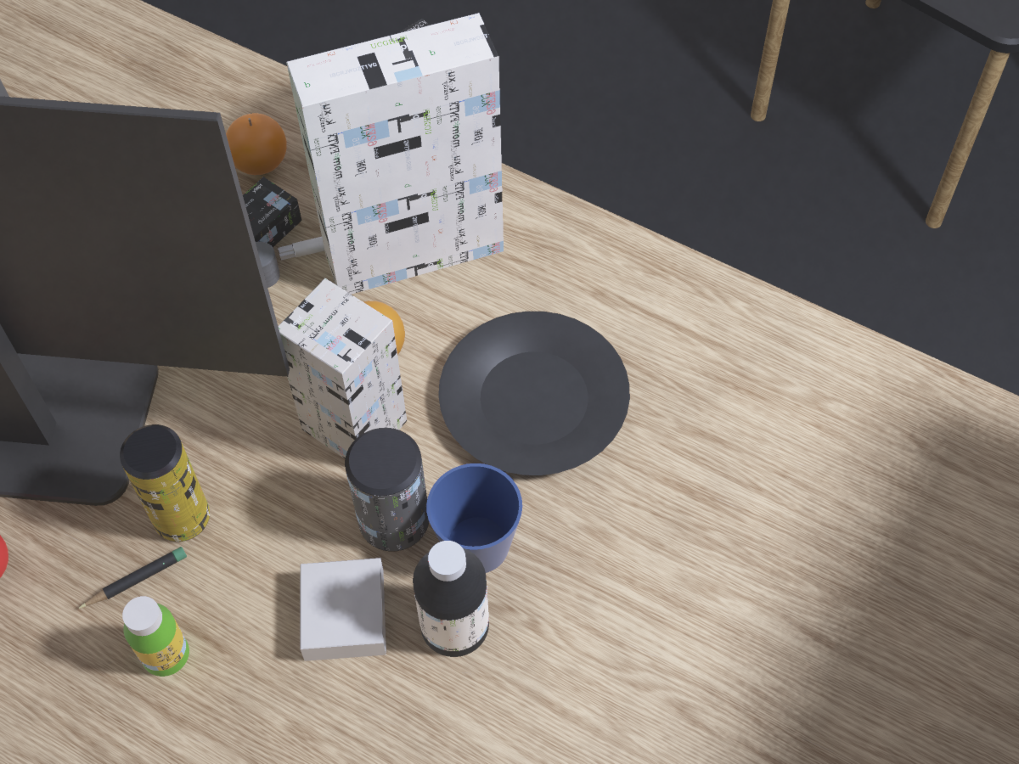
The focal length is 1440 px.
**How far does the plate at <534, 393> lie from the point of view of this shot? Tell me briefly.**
Around 4.6 feet.

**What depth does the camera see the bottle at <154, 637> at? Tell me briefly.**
3.9 feet, roughly.

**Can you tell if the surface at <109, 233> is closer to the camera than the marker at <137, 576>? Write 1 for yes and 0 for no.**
1

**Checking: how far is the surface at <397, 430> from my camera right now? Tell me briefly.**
4.1 feet from the camera.

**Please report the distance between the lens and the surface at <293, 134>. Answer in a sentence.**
I'd estimate 5.2 feet.

